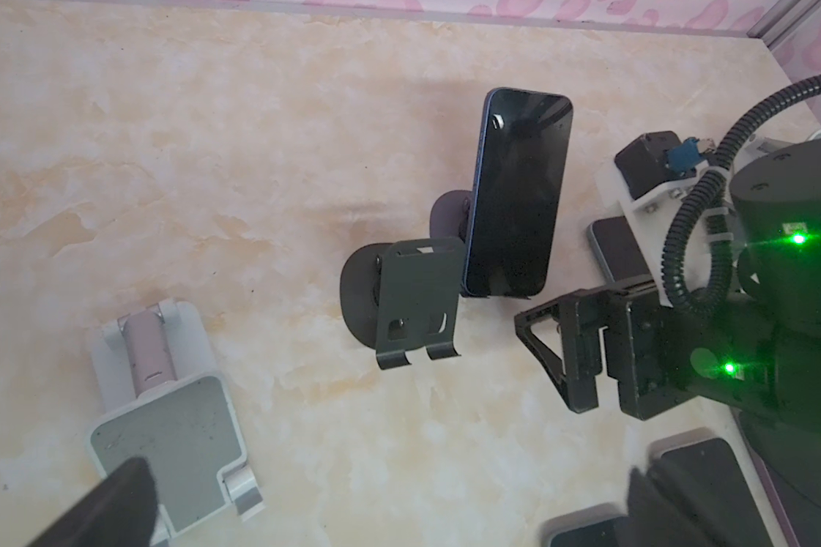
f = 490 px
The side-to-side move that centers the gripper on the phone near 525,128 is 10 centimetres to the right.
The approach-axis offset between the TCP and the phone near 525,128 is 28 centimetres.
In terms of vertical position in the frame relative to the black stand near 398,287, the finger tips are further down.
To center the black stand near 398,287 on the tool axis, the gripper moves 1 centimetre to the right and 10 centimetres down.
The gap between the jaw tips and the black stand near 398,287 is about 22 centimetres.
